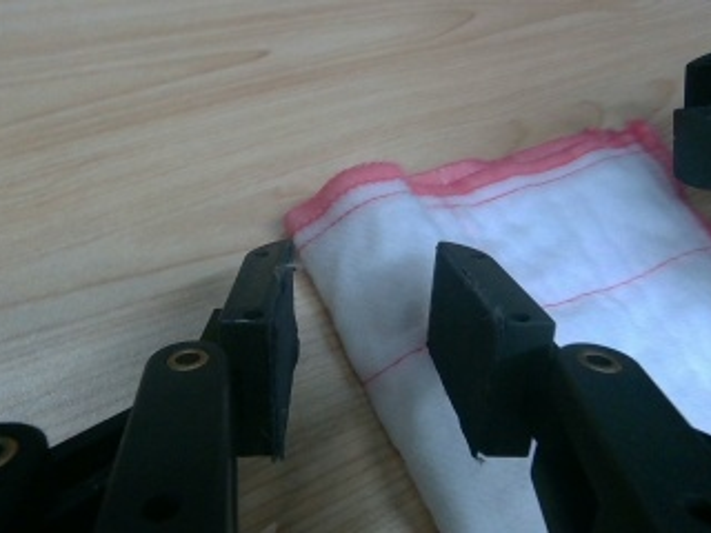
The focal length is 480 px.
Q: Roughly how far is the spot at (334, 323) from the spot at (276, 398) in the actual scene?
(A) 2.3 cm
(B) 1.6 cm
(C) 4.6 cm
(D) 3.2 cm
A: (C)
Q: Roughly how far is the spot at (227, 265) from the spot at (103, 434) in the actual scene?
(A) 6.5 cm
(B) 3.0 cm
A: (A)
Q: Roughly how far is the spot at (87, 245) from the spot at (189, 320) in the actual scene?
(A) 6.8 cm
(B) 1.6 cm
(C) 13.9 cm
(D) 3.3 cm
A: (D)
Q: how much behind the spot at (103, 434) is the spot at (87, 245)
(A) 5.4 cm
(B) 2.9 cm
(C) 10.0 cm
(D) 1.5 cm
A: (A)
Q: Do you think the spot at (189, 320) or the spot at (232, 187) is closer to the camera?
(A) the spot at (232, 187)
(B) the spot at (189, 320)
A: (B)
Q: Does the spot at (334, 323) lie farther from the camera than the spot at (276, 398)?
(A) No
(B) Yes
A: (B)
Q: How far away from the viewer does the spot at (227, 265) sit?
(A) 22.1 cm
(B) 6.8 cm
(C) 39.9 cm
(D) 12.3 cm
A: (D)
